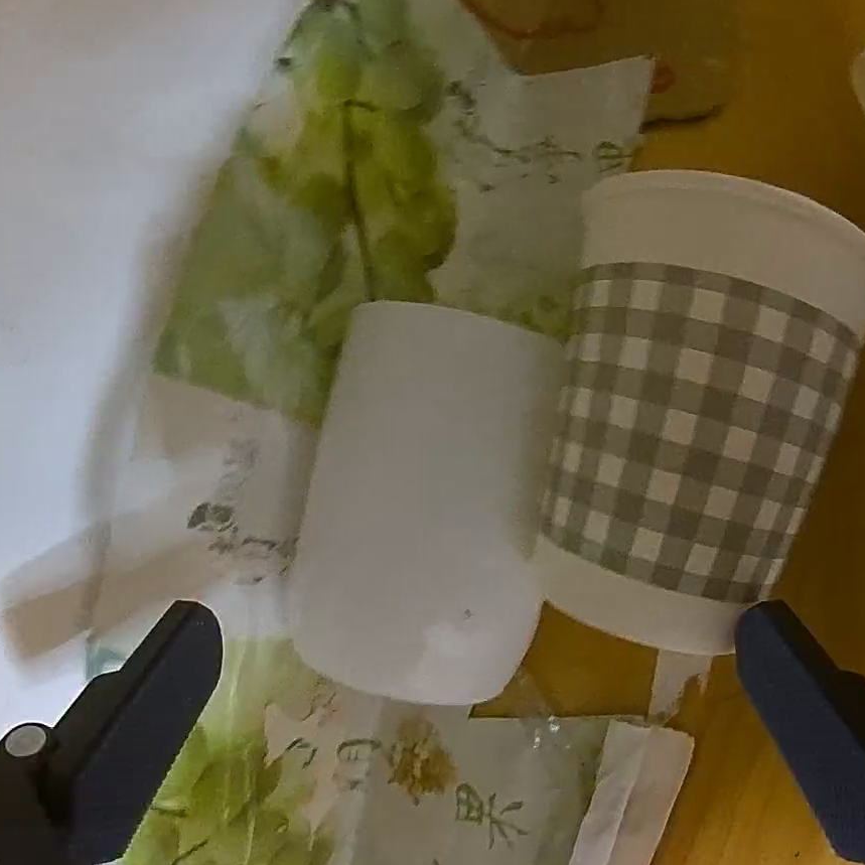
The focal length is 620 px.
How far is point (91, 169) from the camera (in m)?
0.100
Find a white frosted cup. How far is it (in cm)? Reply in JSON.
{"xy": [418, 598], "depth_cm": 13.7}
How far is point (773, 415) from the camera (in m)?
0.102
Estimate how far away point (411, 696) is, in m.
0.141
